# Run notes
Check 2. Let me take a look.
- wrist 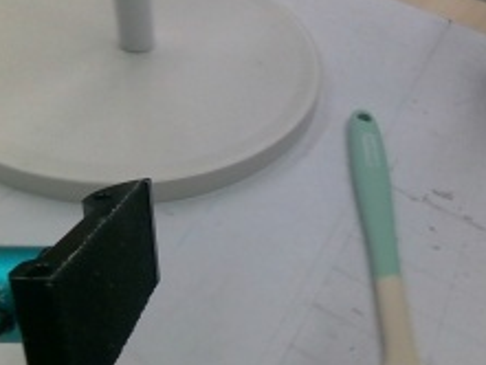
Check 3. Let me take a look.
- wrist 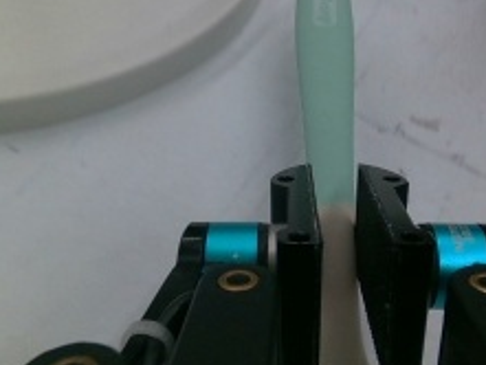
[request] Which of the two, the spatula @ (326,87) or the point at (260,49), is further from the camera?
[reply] the point at (260,49)
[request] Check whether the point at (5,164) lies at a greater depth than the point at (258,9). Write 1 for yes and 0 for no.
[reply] 0
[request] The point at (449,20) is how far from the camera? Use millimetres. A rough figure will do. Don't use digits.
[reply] two hundred three millimetres
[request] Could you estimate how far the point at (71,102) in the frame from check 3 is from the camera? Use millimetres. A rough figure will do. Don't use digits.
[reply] one hundred fifty-four millimetres
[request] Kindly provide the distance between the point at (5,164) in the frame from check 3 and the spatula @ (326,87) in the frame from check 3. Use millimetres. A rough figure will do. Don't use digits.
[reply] ninety-six millimetres
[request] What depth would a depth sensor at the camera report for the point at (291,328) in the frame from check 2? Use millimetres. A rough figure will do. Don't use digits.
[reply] one hundred seventy-four millimetres
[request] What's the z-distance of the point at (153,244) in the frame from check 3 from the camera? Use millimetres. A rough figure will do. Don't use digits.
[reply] one hundred thirty-three millimetres
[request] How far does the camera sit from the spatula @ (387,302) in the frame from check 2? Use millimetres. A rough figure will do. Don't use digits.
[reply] one hundred eighty-four millimetres
